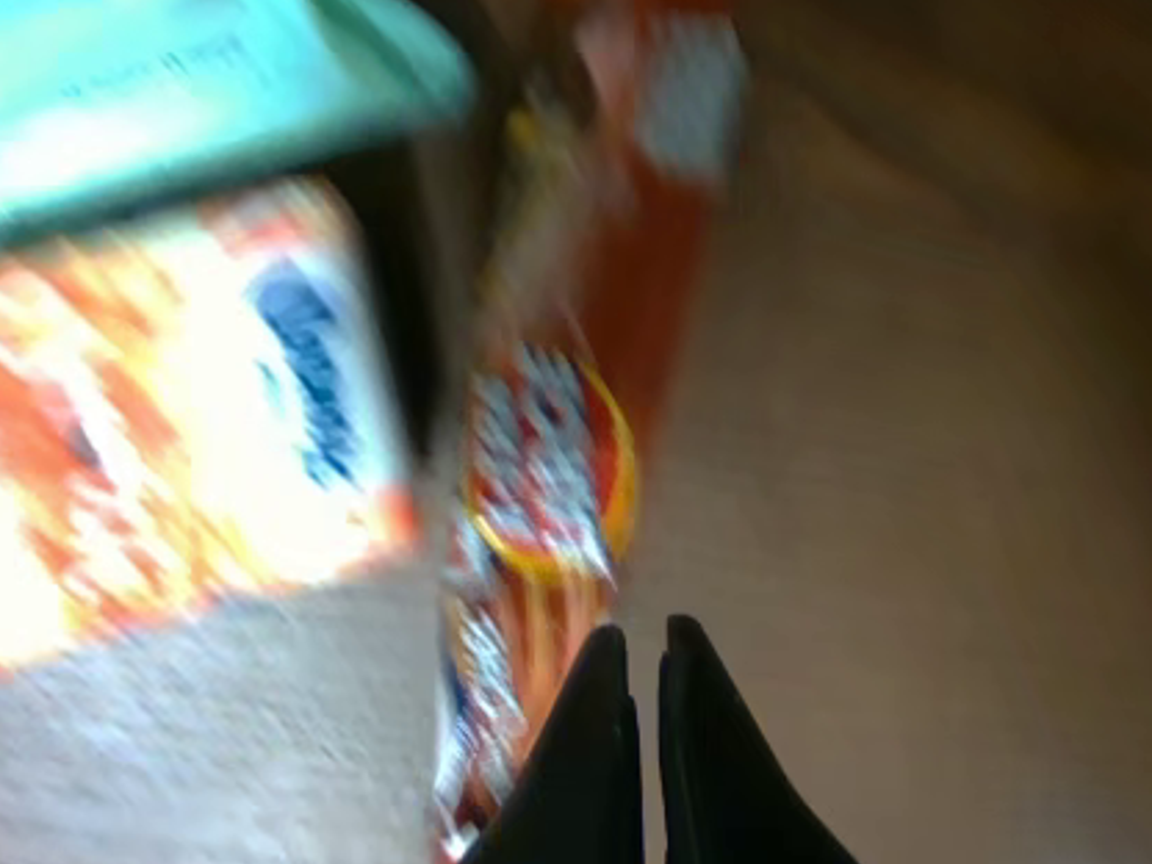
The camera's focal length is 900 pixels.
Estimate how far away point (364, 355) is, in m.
0.122
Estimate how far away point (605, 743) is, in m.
0.070
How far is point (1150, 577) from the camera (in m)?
0.200
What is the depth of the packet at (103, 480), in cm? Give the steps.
Physical span ≈ 5.2 cm
Endpoints: (36, 249), (145, 624)
Apparent span = √((145 − 36)² + (624 − 249)²) = 391 px
Depth = focal length × physical span ÷ apparent span = 900 × 5.2 ÷ 391 = 12.0 cm
